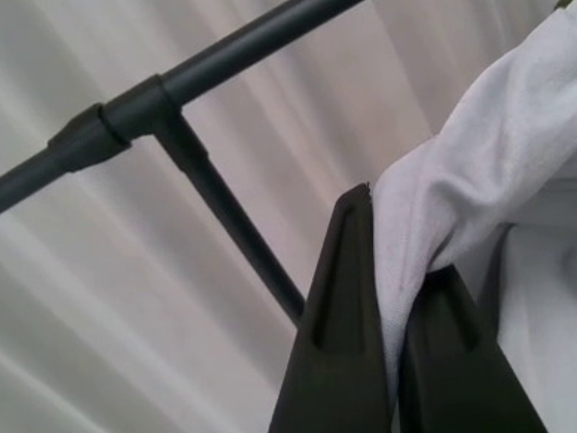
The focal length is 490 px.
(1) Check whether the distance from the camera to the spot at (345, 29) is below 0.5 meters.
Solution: nope
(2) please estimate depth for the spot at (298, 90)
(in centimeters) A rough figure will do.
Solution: 98 centimeters
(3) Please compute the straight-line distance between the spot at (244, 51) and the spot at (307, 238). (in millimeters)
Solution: 821 millimeters
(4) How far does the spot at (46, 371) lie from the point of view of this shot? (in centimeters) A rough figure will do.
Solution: 112 centimeters
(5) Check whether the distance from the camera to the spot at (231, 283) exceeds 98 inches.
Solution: nope
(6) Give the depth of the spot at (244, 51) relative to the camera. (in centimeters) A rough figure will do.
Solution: 35 centimeters
